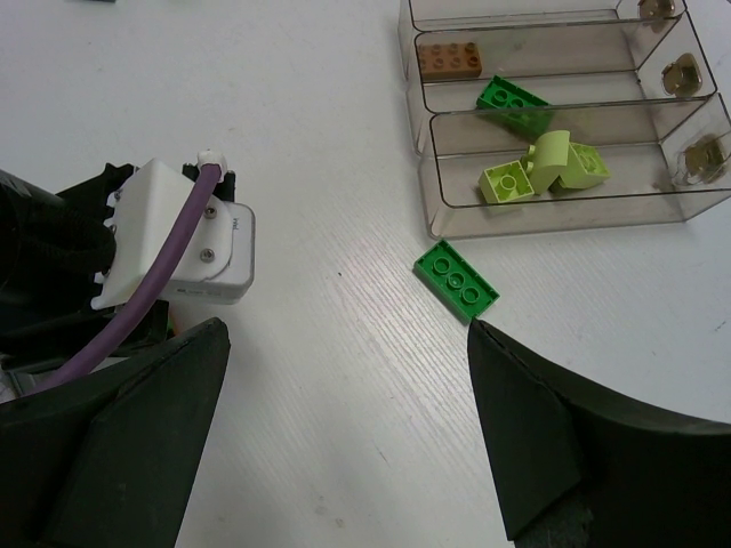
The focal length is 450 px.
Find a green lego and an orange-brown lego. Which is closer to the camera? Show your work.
Green lego: at (446, 273), depth: about 35.2 cm
Orange-brown lego: at (442, 62), depth: about 40.6 cm
Depths: 35.2 < 40.6
Closer to the camera: green lego
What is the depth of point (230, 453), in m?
0.318
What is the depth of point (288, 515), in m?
0.307
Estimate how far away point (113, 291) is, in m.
0.183
